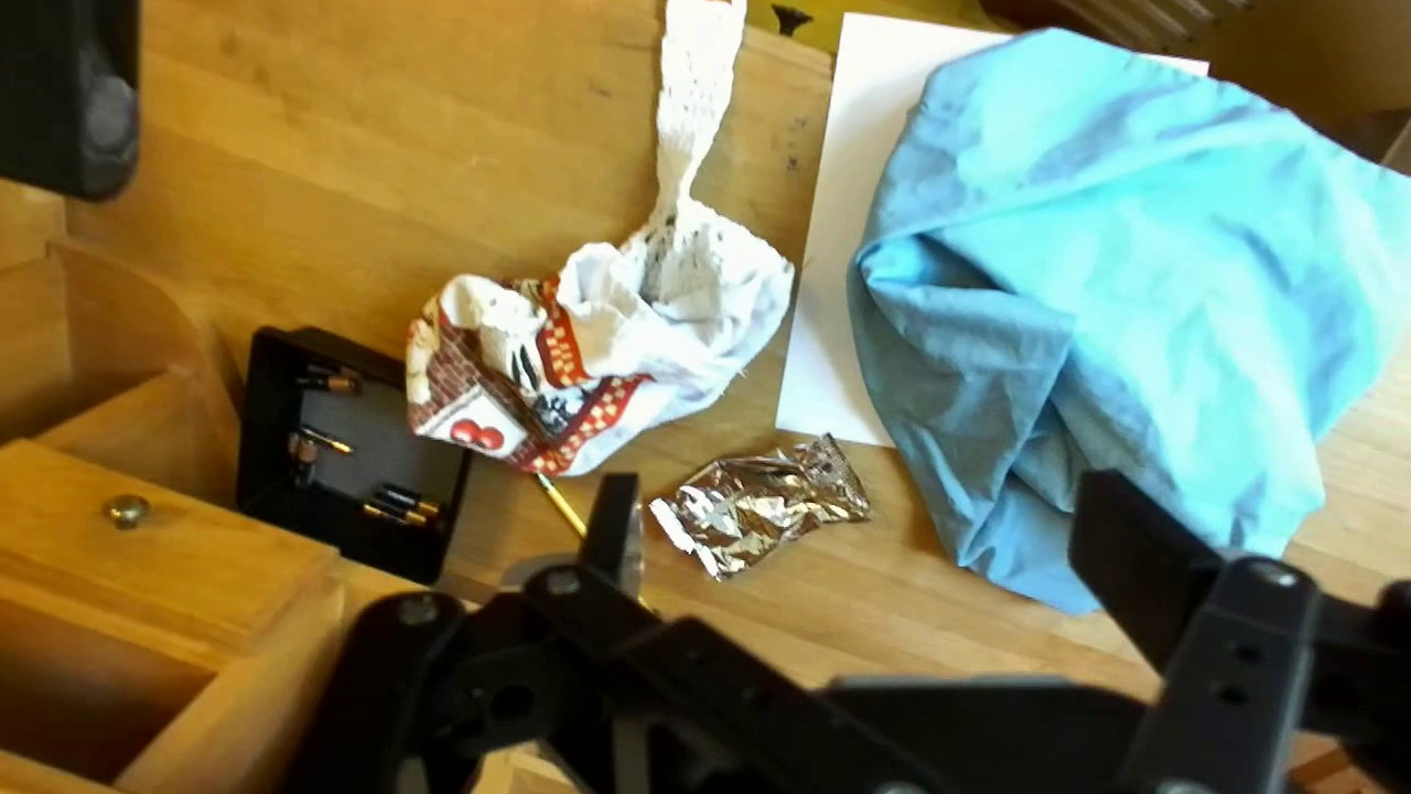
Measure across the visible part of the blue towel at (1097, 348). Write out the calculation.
Real span ≈ 34.9 cm
Endpoints: (987, 579), (1226, 82)
Apparent span = sqrt((1226 - 987)^2 + (579 - 82)^2) = 551 px
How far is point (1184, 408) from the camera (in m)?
0.455
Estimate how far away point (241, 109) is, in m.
0.554
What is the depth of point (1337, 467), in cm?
54.4
